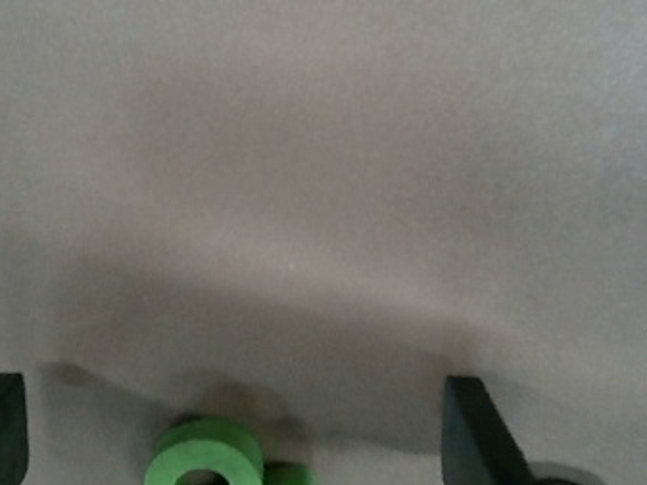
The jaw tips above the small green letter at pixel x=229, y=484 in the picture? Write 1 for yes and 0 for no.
1

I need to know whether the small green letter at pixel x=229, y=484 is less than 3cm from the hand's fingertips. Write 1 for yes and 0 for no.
1

